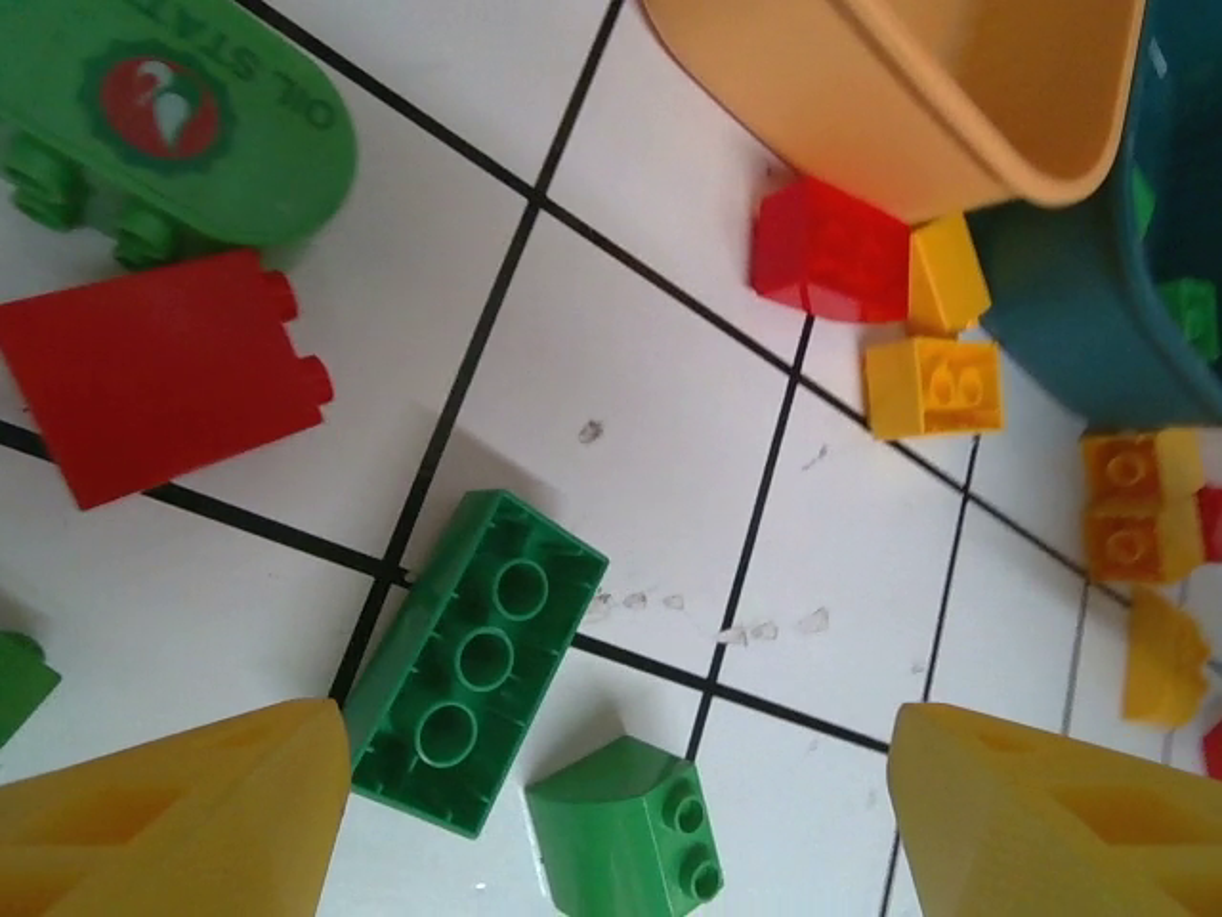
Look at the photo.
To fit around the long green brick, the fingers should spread 3.6 centimeters.
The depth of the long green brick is 16.1 centimeters.
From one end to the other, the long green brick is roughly 6.3 centimeters.
